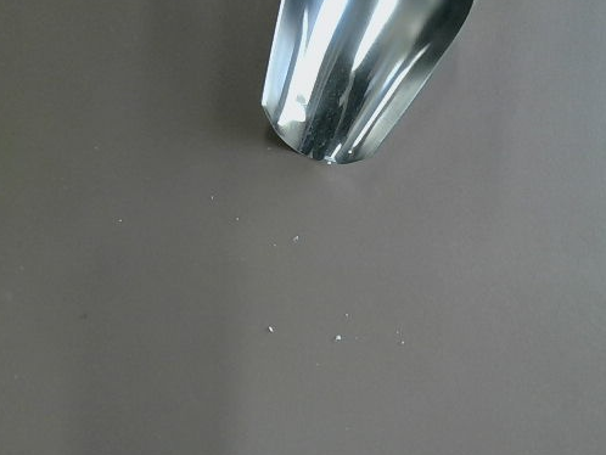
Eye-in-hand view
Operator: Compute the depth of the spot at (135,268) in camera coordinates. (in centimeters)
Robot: about 32.9 cm
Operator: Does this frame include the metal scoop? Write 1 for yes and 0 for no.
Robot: 1
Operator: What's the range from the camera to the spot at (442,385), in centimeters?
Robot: about 32.4 cm
